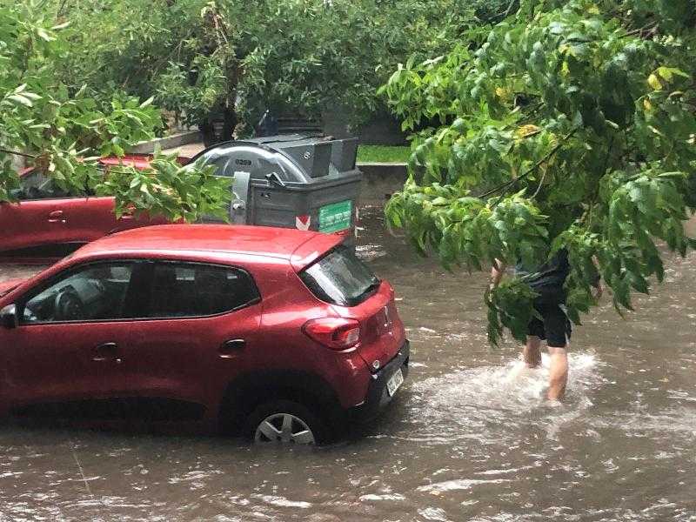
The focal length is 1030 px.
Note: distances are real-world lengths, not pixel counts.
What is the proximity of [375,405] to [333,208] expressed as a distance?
5.35 meters

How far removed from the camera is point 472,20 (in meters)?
16.5

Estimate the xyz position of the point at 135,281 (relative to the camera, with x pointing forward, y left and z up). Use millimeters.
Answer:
(6977, 1441, -139)

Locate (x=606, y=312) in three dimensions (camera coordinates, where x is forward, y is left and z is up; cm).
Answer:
(1082, -272, -54)

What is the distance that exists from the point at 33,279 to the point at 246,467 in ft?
6.64

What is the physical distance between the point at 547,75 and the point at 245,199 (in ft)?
27.7

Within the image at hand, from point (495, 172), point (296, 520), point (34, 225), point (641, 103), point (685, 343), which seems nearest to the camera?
point (641, 103)

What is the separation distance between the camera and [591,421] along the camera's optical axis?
297 inches

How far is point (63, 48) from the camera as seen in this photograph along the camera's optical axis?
20.9 feet

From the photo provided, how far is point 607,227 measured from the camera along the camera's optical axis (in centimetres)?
350

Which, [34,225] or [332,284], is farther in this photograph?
[34,225]

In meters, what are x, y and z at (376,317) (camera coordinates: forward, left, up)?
(6.93, -0.19, -0.38)

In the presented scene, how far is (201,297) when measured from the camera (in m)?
6.86

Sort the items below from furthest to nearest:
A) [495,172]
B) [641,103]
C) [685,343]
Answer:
[685,343], [495,172], [641,103]

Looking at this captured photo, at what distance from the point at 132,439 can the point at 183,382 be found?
699mm

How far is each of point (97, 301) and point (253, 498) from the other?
1.83 meters

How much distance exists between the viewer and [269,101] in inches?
569

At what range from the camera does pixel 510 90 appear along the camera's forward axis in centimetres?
448

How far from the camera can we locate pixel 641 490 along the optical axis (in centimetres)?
634

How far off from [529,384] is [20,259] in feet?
22.7

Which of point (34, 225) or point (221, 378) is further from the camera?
point (34, 225)

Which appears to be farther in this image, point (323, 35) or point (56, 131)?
point (323, 35)

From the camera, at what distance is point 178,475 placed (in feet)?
21.7
